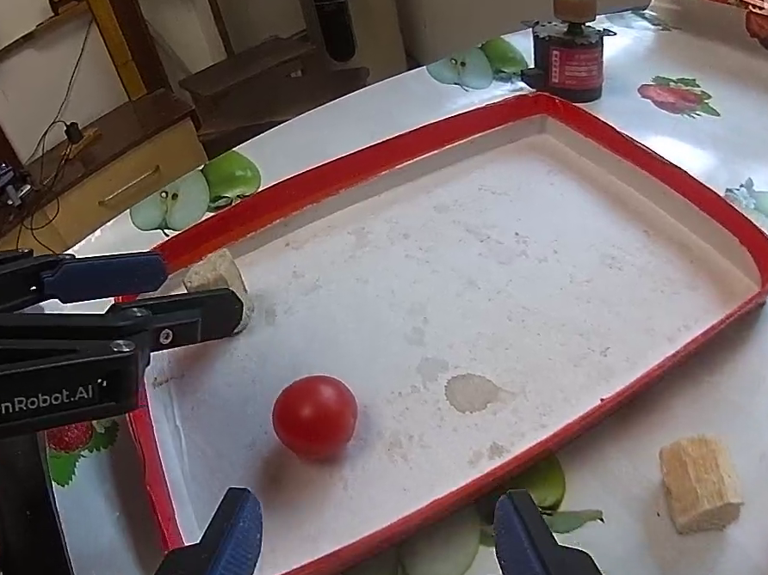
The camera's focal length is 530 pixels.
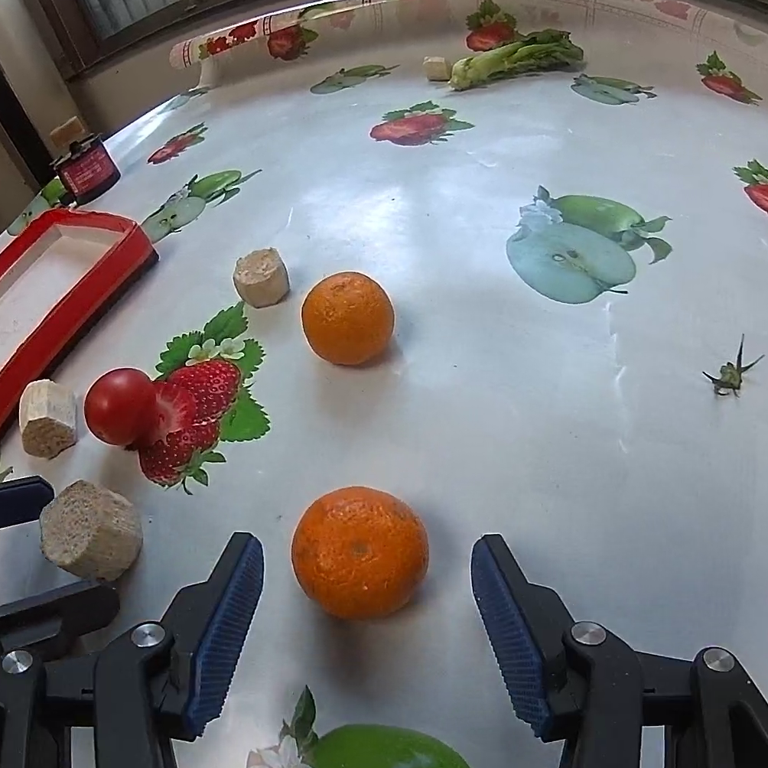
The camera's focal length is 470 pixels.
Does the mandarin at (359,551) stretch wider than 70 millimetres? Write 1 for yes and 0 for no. 0
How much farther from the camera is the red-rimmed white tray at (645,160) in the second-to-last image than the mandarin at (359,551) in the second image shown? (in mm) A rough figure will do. 148 millimetres.
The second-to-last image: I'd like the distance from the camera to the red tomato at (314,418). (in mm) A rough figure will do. About 194 millimetres.
